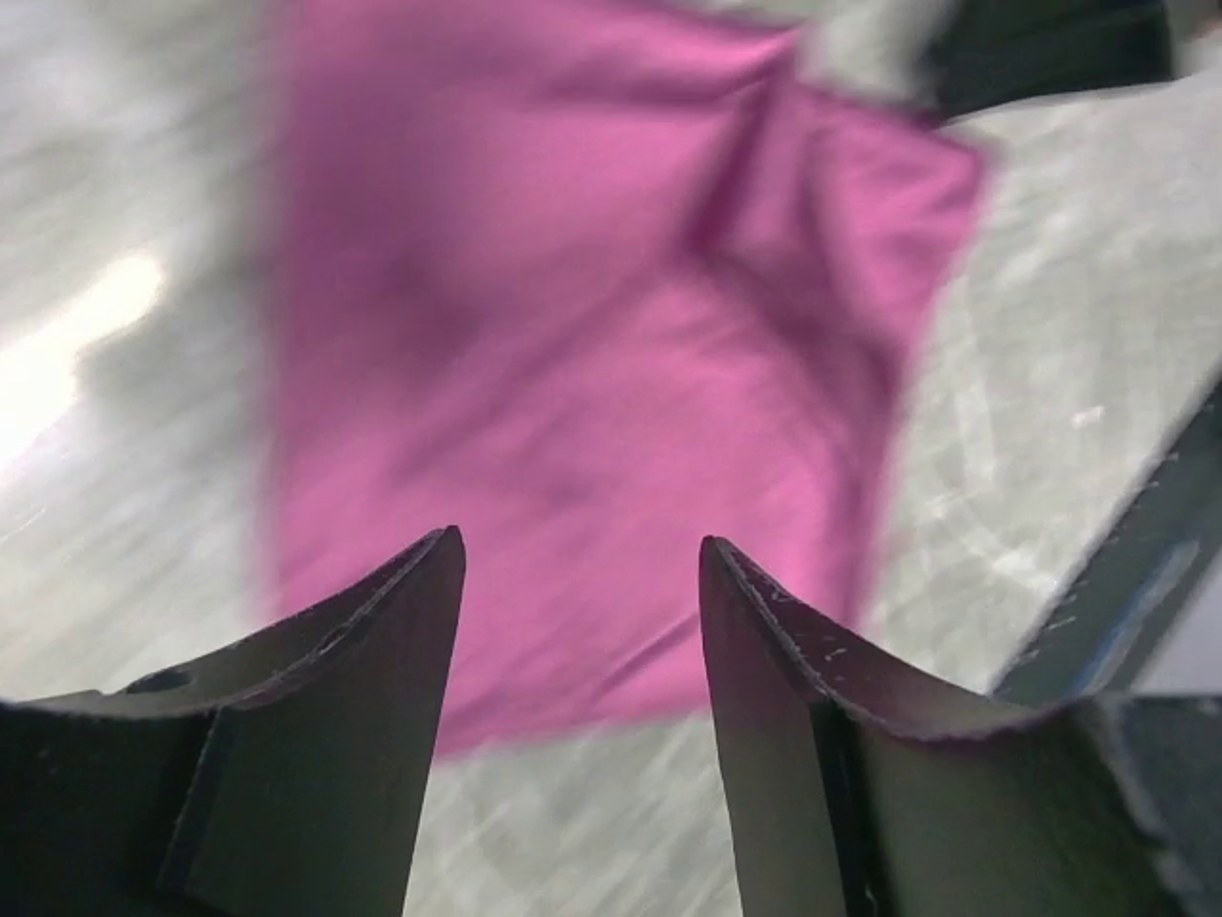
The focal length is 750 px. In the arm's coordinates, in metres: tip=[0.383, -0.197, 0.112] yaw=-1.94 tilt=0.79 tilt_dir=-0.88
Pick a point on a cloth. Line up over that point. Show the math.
Cloth: at (613, 272)
Spot straight below the gripper: (453, 457)
Offset right in the picture ~ 0.055 m
Offset up in the picture ~ 0.058 m
Picture right, in the arm's axes = (cos(yaw), sin(yaw)) = (cos(-1.94), sin(-1.94)) = (-0.361, -0.933)
Picture up, in the arm's axes = (-sin(yaw), cos(yaw)) = (0.933, -0.361)
Move = offset right * picture right + offset up * picture up = 0.055 * (-0.361, -0.933) + 0.058 * (0.933, -0.361) = (0.034, -0.072) m
Target = tip + move = (0.383, -0.197) + (0.034, -0.072) = (0.417, -0.269) m
Length of the move = sqrt(0.034**2 + (-0.072)**2) = 0.080 m
Lined up already (within 0.02 m)? 0.080 >= 0.02, so no
